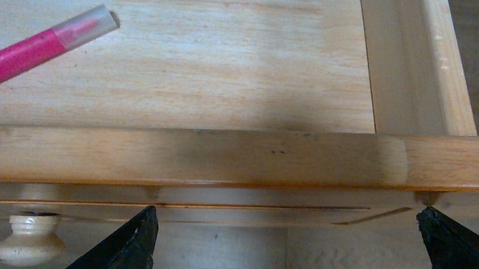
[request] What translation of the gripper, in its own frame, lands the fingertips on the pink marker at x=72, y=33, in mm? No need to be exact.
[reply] left by 122, up by 30, forward by 126
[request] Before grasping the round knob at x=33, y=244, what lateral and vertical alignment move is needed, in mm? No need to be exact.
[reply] left by 102, down by 34
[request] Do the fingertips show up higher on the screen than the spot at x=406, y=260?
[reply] yes
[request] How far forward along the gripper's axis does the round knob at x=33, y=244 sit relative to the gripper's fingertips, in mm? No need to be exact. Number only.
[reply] 18
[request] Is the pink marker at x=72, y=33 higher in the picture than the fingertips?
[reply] yes
